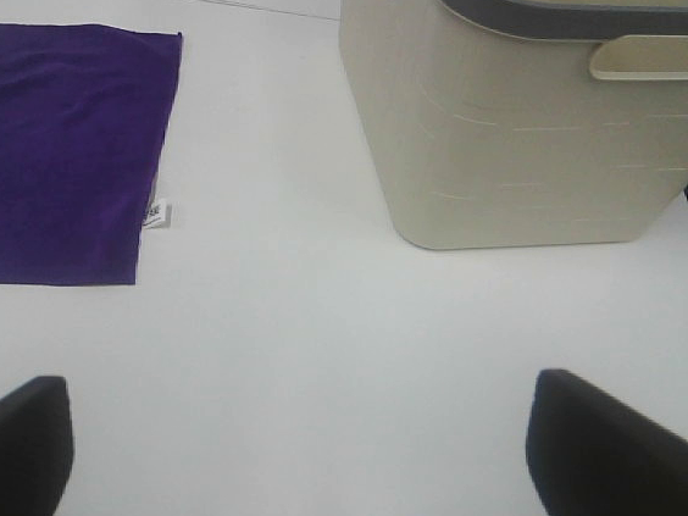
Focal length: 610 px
Operator: sideways move needed to align with the white tag seen at (154, 215)? Roughly is fine.
Robot: Left 10 centimetres.
Operator: How much further along its pointing direction must the tool tip go to reach the level of the white tag seen at (154, 215)? Roughly is fine.
Robot: Roughly 36 centimetres.
